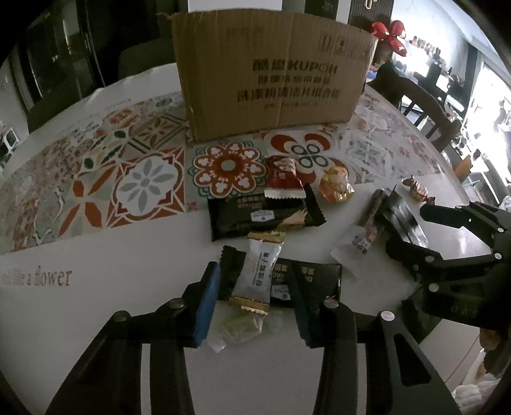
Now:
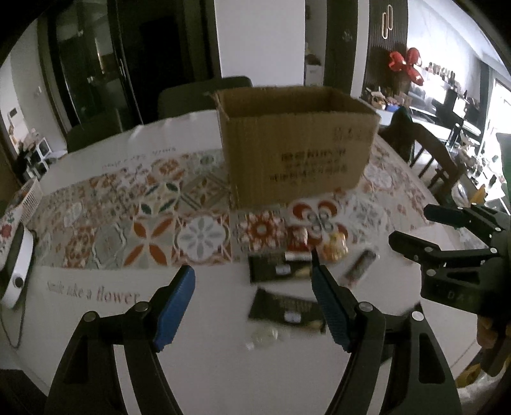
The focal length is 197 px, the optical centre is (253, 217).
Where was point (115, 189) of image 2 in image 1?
[63, 152]
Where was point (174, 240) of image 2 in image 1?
[113, 193]
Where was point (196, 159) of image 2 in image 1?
[152, 104]
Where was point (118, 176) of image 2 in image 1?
[68, 138]
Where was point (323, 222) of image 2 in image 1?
[313, 156]
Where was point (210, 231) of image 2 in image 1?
[158, 174]
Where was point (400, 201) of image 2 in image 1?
[401, 144]
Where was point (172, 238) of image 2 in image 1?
[111, 191]
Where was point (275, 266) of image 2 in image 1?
[250, 212]
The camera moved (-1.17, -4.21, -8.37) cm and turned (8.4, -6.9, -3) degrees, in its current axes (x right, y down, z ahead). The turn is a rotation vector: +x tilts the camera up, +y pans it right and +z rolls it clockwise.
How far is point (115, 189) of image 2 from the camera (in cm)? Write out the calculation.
Same point in image 1: (63, 152)
Lens distortion: too large to triangulate
Depth ≈ 36.9 cm
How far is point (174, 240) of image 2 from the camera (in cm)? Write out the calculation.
Same point in image 1: (113, 193)
Lens distortion: too large to triangulate
Depth ≈ 27.7 cm
